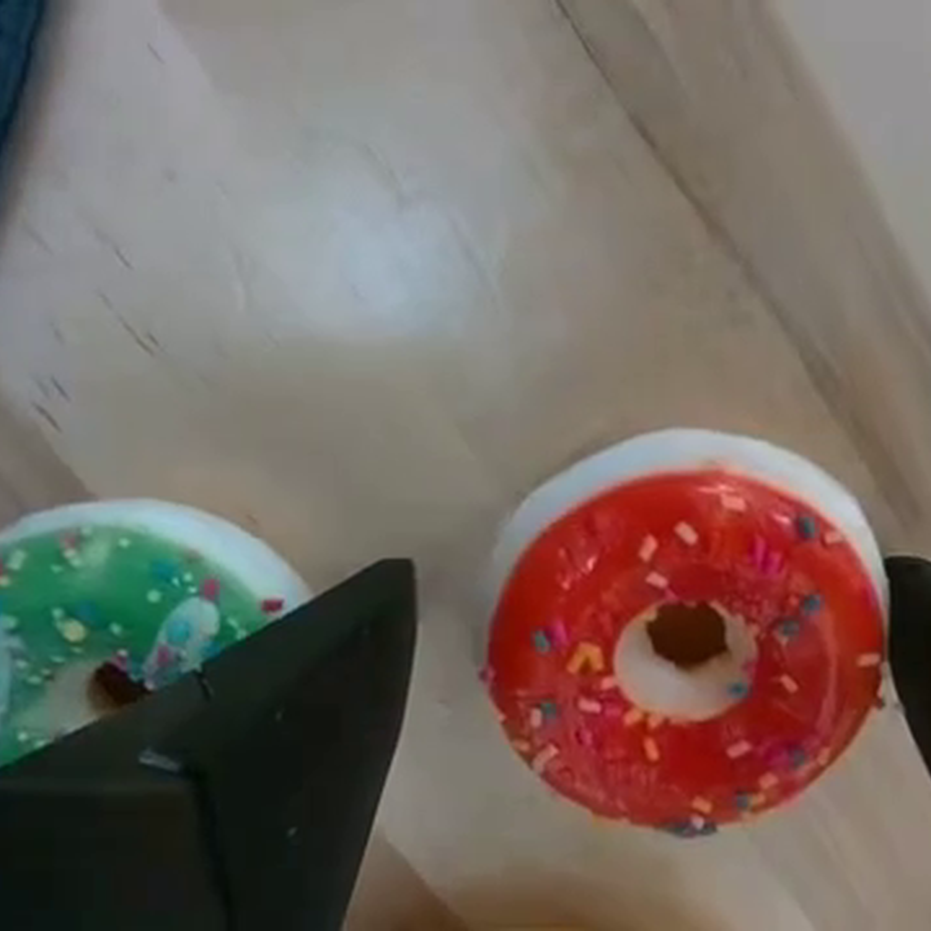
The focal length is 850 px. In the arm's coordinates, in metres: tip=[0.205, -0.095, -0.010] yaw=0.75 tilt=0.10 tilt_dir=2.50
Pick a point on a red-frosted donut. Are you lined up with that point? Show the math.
Red-frosted donut: pixel (686, 632)
Going straight down, the gripper lands at: (670, 609)
Error right in the image ≈ 0.001 m
Error up in the image ≈ 0.001 m
Image right, in the arm's axes = (cos(yaw), sin(yaw)) = (cos(0.75), sin(0.75)) = (0.732, 0.682)
Image up, in the arm's axes = (-sin(yaw), cos(yaw)) = (-0.682, 0.732)
Move = error right × image right + error up × image up = 0.001 × (0.732, 0.682) + 0.001 × (-0.682, 0.732) = (0.000, 0.001) m
New position = tip + move = (0.205, -0.095) + (0.000, 0.001) = (0.205, -0.094) m
Distance to move = √(0.000² + 0.001²) = 0.001 m
Lined up (within 0.02 m)? 0.001 < 0.02, so yes
